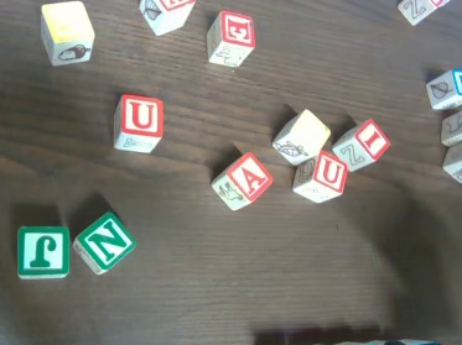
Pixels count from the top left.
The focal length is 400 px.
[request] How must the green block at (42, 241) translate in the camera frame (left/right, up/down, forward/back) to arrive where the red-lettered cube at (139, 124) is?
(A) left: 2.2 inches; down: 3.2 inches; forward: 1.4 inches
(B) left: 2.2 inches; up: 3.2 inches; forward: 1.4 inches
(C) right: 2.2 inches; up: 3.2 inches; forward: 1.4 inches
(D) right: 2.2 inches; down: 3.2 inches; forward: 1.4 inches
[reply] (C) right: 2.2 inches; up: 3.2 inches; forward: 1.4 inches
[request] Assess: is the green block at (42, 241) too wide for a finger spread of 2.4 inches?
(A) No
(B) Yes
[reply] (A) No
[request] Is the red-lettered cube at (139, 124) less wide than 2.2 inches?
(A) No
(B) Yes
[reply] (B) Yes
